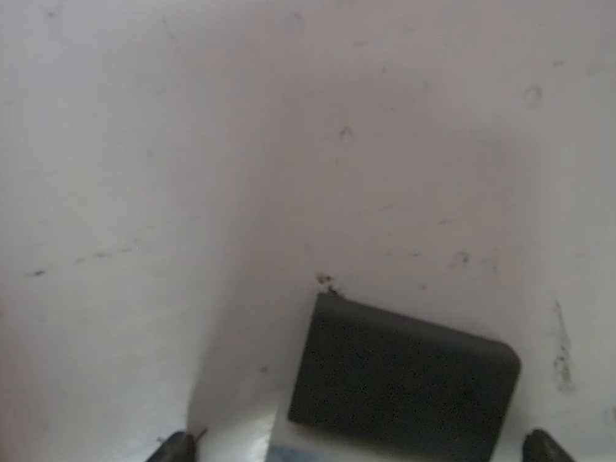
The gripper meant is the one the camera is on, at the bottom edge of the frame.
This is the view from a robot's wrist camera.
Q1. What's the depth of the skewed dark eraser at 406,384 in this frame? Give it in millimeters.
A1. 89 millimetres

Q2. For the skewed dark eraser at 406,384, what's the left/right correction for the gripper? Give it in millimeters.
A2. 10 millimetres to the right

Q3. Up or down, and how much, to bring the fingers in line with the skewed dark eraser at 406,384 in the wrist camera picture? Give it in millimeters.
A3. 18 millimetres up

